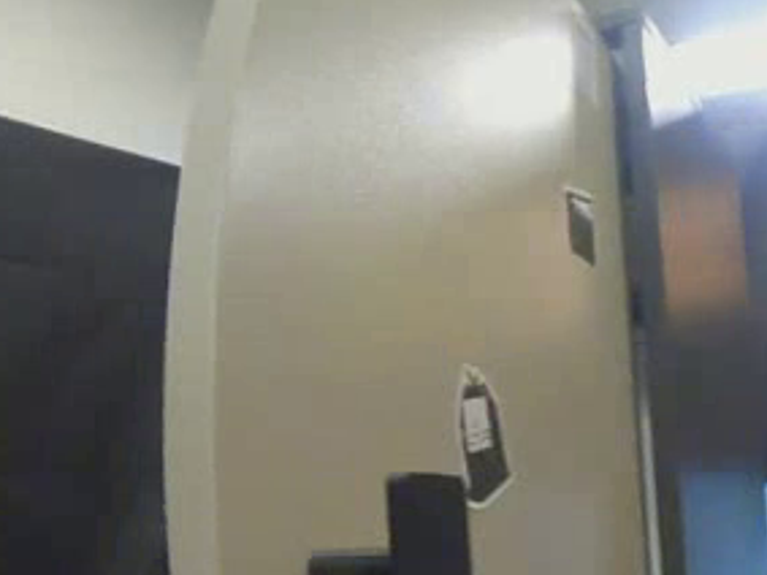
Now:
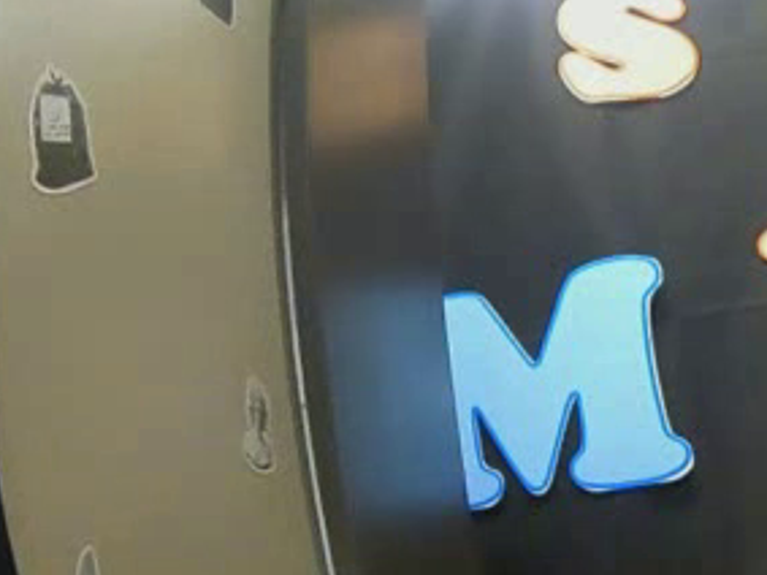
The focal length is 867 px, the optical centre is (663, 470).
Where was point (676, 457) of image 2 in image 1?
out of view
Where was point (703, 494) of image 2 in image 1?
out of view
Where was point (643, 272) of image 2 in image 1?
out of view
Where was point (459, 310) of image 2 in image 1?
out of view
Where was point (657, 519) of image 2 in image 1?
out of view
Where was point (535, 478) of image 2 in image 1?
out of view
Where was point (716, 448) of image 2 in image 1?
out of view
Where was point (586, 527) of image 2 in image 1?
out of view
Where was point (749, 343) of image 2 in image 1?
out of view
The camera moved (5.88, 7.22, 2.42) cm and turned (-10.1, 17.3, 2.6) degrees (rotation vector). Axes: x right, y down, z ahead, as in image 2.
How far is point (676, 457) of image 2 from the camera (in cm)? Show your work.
Same point in image 1: out of view, so can't triangulate
Depth by eye ≈ 100.0 cm
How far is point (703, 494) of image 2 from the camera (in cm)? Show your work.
Same point in image 1: out of view, so can't triangulate
Depth by eye ≈ 100.7 cm
